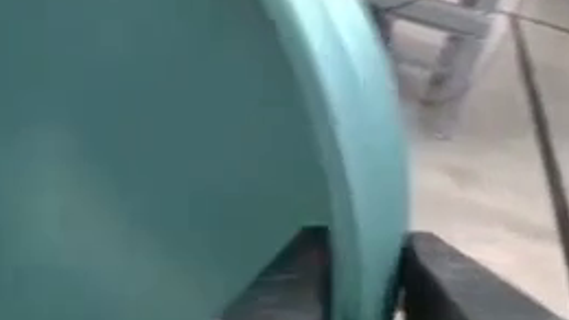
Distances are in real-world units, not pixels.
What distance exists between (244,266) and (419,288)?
54 mm

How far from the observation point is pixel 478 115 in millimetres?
3202

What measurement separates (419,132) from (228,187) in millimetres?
2823

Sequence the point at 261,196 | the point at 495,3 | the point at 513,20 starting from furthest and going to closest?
the point at 513,20
the point at 495,3
the point at 261,196

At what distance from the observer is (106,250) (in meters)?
0.154

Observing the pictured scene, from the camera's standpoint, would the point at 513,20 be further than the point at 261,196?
Yes

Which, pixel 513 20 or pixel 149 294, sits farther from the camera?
pixel 513 20

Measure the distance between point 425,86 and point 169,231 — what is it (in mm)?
3225

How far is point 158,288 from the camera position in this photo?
0.489ft

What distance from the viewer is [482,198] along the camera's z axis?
2.567 metres

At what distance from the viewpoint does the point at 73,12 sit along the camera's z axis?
14.1cm

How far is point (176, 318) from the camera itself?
14.7 cm

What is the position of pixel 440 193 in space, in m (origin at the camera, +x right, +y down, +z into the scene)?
(0.565, 0.120, 2.525)

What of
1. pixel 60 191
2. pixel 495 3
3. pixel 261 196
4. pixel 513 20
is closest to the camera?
pixel 261 196

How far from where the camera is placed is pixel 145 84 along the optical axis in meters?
0.141

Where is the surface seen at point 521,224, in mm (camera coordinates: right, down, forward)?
(844, 228, 2482)

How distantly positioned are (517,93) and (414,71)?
61.0cm

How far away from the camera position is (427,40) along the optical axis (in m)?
3.426

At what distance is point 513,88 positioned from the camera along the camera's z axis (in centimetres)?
362.0

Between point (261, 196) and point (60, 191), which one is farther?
point (60, 191)

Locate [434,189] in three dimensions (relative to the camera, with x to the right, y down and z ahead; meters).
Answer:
(0.546, 0.106, 2.548)

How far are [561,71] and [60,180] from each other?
14.040 feet
